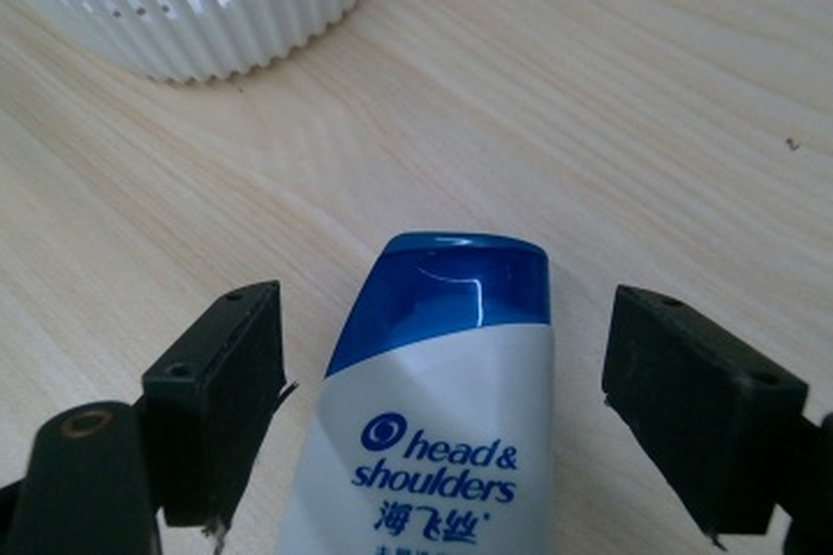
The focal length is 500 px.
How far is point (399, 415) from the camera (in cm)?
10.5
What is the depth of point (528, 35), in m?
0.175
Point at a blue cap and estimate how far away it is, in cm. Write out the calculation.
Pixel: (454, 283)
Edge pixels: (352, 308), (547, 261)
Apparent span = √((547 - 352)² + (308 - 261)²) = 201 px
Real span ≈ 4.8 cm
Distance from the camera = focal length · real span / apparent span = 500 · 4.8 / 201 = 11.9 cm
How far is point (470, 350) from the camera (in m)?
0.107
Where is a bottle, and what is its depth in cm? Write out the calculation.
Pixel: (424, 475)
Edge pixels: (322, 394), (551, 394)
Apparent span = 551 - 322 = 229 px
Real span ≈ 5.0 cm
Distance from the camera = focal length · real span / apparent span = 500 · 5.0 / 229 = 10.9 cm
